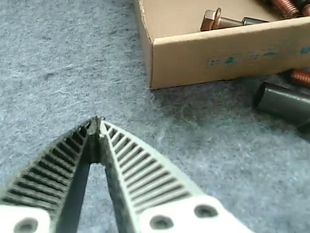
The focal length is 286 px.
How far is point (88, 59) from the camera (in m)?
0.210
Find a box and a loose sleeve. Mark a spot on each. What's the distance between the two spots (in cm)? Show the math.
Box: pixel (218, 55), depth ≈ 15.9 cm
Loose sleeve: pixel (287, 102), depth ≈ 16.3 cm
Offset in the image plane ≈ 4.9 cm
Depth offset = 16.3 − 15.9 = 0.4 cm
Total distance = √(offset in the image plane² + depth offset²) = √(4.9² + 0.4²) = 4.9 cm
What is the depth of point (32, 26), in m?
0.231
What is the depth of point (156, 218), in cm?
7.2
